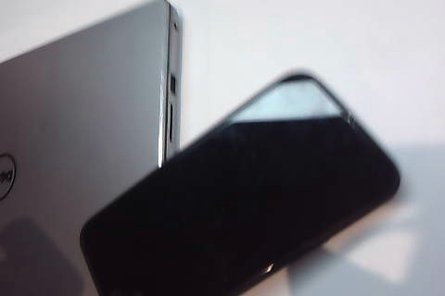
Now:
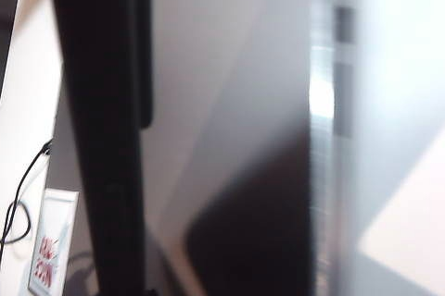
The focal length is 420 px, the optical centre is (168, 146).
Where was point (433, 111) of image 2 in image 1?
[208, 123]
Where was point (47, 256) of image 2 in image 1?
out of view
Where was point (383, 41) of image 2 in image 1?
[185, 88]
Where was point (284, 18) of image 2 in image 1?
[133, 73]
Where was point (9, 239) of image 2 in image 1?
out of view
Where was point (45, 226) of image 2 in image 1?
out of view
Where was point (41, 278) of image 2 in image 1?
out of view
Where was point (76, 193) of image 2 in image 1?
out of view
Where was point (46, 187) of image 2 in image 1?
out of view
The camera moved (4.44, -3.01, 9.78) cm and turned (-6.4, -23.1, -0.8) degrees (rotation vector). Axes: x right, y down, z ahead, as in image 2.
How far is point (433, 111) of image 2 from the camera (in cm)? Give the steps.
In image 1: (208, 123)
Lens distortion: small
With the camera's turn undone = (208, 123) rotated by (6.4, 23.1, 0.8) degrees = (399, 70)
Disparity in y = 70 - 111 = -41 px
Pixels from centre = 70 - 146 = -76 px
Depth = (focal length × move down - pixels from centre × move ahead) / disparity = (420 × (-3.01) - (-76) × 9.78) / (-41) = (-1264.2 - (-743.28)) / (-41) = -520.92 / (-41) = 12.7 cm
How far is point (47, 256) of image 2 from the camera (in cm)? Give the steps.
In image 1: out of view, so can't triangulate
Depth ≈ 36.2 cm
